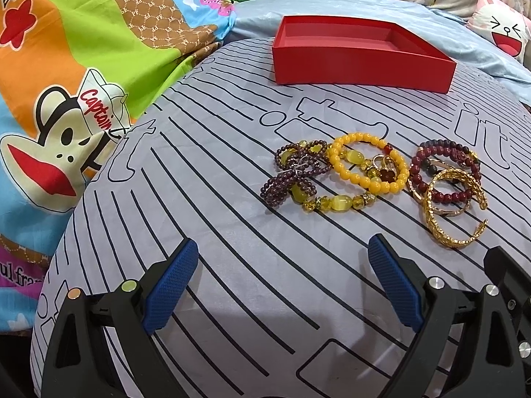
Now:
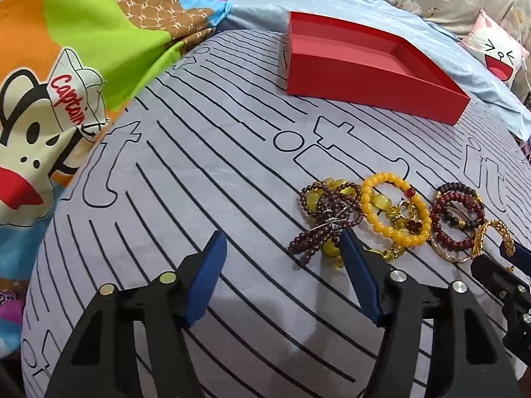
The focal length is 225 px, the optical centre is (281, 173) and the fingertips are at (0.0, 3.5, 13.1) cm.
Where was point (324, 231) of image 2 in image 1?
[287, 175]
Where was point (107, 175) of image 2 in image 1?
[127, 159]
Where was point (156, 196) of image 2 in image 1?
[164, 168]
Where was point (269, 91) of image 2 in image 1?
[261, 84]
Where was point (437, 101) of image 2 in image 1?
[421, 70]
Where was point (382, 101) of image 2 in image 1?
[368, 78]
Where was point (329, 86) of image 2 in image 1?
[314, 72]
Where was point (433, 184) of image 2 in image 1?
[415, 142]
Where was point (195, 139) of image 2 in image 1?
[197, 125]
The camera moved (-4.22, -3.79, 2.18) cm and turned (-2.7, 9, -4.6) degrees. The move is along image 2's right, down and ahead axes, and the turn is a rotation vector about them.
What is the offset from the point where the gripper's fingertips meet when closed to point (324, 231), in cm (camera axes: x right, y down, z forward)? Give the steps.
Same point in image 1: (287, 175)
Lens distortion: small
Corrected for the turn = (287, 175) rotated by (2.7, -9, 4.6) degrees = (252, 163)
Parallax in x = 252 - 324 = -72 px
Pixels from centre = 252 - 281 = -29 px
Depth = (focal length · move right - pixels from centre · move ahead) / parallax = (225 · (-4.22) - (-29) · 2.18) / (-72) = (-949.5 - (-63.22)) / (-72) = -886.28 / (-72) = 12.3 cm
Right of the camera ≈ 2.5 cm
Down from the camera ≈ 3.3 cm
From the fingertips = (right, down, depth) - fingertips = (2.5, 3.3, 12.3) - (0.0, 3.5, 13.1) = (2.5, -0.2, -0.8) cm
Would the fingertips close on that exact spot? maybe
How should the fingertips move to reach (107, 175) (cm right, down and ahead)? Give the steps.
Same point in image 1: (127, 159)
Lens distortion: too large to triangulate
Depth ≈ 14.0 cm
Right of the camera ≈ -13.8 cm
Down from the camera ≈ 0.1 cm
From the fingertips = (right, down, depth) - fingertips = (-13.8, 0.1, 14.0) - (0.0, 3.5, 13.1) = (-13.8, -3.4, 0.9) cm
Would the fingertips close on that exact spot? no
